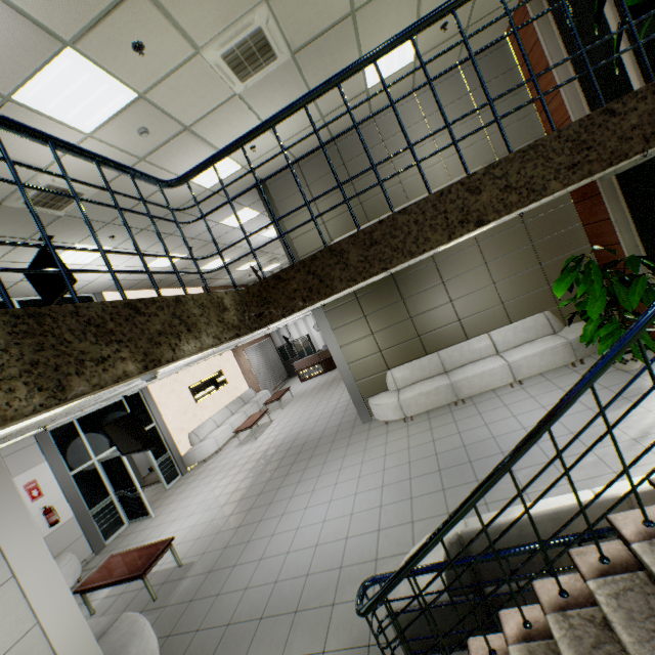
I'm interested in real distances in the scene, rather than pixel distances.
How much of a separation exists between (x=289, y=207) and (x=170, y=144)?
124 inches

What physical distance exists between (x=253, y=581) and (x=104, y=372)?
5060 millimetres

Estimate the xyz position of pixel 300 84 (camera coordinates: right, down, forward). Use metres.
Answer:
(-0.46, -4.12, 5.55)

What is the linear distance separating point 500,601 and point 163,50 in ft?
21.6

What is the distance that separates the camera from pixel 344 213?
7.97 m

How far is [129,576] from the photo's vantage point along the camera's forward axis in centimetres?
527

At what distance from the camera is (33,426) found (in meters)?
3.45

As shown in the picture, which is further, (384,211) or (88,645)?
(384,211)

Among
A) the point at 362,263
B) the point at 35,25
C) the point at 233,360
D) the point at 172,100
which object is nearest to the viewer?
the point at 362,263

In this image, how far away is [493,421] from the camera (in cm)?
604

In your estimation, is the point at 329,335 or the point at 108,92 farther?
the point at 329,335

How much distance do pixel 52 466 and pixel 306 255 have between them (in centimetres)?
800

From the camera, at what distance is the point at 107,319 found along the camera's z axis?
1.19 m

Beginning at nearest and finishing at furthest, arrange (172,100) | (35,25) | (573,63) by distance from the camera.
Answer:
1. (35,25)
2. (172,100)
3. (573,63)

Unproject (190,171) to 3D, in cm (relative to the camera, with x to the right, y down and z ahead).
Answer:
(-100, -114, 239)

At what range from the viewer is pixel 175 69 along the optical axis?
168 inches

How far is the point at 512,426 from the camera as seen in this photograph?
564 cm

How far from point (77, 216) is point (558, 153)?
7805 mm

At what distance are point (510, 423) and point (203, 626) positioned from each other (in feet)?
18.2

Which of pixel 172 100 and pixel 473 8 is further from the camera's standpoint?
pixel 473 8

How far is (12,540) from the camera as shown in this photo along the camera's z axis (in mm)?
3039

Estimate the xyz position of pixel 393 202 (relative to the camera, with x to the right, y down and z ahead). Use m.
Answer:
(1.55, -2.94, 7.69)

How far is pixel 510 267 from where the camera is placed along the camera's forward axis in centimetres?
737
